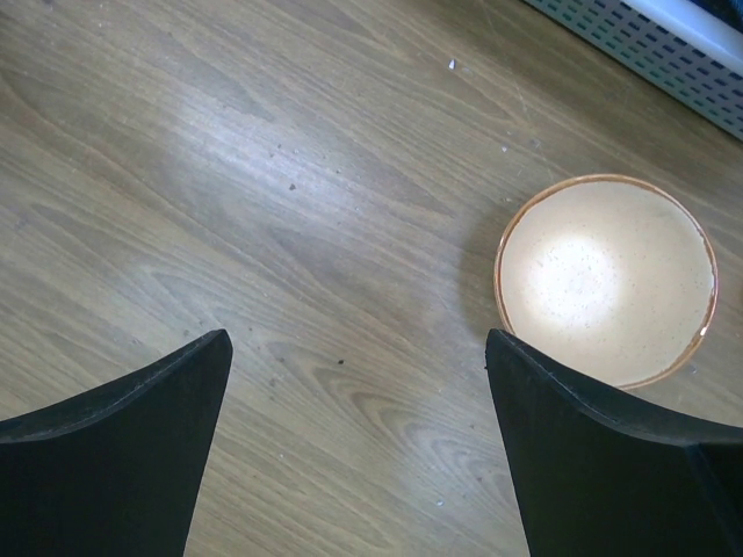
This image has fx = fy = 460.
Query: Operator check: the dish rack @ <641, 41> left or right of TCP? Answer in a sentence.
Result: In this image, the dish rack @ <641, 41> sits on the gripper's right.
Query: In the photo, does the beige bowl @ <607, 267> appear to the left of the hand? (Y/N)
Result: N.
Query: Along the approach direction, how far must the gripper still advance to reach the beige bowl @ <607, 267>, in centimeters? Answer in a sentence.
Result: Along the tool axis, the beige bowl @ <607, 267> sits beyond the tool tip by 10.6 centimeters.
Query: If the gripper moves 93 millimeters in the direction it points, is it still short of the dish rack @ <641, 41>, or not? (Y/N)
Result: Y.
